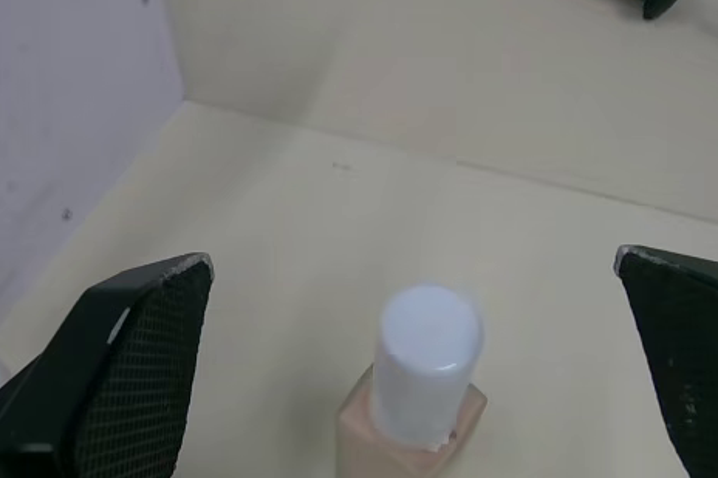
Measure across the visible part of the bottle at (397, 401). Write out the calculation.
Physical span: about 3.4 cm
Endpoints: (358, 384), (471, 434)
Span in the image = sqrt((471 - 358)^2 + (434 - 384)^2) = 124 px
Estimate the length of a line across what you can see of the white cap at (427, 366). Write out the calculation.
Physical span: about 2.2 cm
Endpoints: (375, 358), (471, 373)
Span in the image = sqrt((471 - 375)^2 + (373 - 358)^2) = 97 px
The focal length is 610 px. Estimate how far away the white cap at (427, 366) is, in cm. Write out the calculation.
Distance = focal length * physical span / span in the image = 610 * 2.2 / 97 = 13.8 cm
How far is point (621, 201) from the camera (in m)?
0.296
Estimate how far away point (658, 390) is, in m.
0.091
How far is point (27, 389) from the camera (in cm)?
6.2
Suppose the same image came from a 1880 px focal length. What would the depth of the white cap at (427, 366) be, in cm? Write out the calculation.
Distance = focal length * physical span / span in the image = 1880 * 2.2 / 97 = 42.6 cm
